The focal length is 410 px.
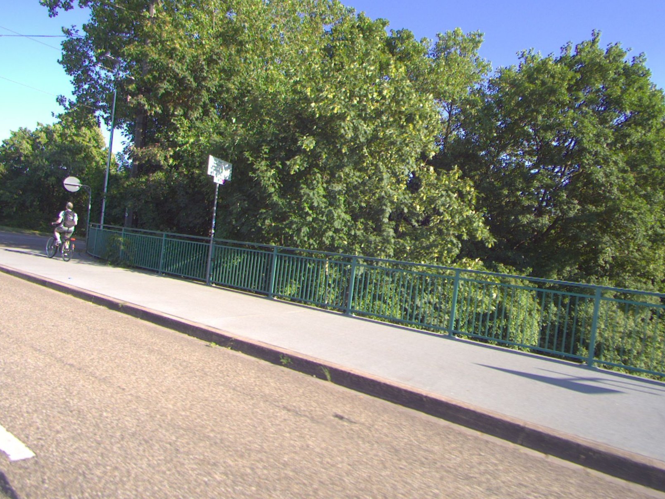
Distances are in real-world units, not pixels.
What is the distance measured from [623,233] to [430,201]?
672 inches

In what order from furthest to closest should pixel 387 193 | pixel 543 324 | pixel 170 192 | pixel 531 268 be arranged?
pixel 531 268
pixel 543 324
pixel 170 192
pixel 387 193

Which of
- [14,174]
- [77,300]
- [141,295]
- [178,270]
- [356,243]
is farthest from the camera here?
[14,174]

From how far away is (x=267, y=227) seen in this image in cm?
1120

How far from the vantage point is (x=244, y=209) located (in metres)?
12.2

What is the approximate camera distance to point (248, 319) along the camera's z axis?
7633 mm

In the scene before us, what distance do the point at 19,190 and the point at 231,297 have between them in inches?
1608

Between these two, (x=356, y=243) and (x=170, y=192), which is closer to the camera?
(x=356, y=243)

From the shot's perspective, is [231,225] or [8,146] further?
[8,146]

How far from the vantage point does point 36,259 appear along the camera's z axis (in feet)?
46.4

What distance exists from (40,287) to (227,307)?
14.3 feet

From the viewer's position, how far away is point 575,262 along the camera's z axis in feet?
68.7

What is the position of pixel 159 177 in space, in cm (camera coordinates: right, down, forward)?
(-655, -261, 1615)

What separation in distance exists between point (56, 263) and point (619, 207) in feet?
75.3

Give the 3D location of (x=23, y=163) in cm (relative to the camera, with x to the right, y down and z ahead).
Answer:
(-3117, -833, 4391)

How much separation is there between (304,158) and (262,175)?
4.21 ft

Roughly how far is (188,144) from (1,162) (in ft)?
129

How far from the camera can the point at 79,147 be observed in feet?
128

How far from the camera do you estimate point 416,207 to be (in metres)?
12.2

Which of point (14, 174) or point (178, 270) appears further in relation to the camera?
point (14, 174)

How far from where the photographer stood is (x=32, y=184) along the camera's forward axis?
40995 mm

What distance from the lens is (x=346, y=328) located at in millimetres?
7721

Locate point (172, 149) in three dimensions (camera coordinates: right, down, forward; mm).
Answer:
(-6155, -3724, 16394)
